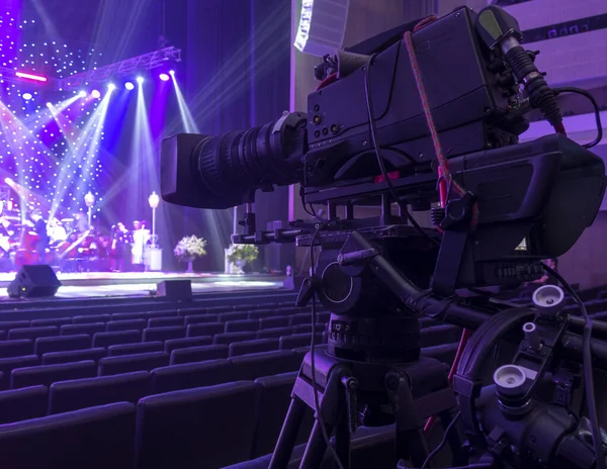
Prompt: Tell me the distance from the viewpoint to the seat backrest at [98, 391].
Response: 315.2 cm

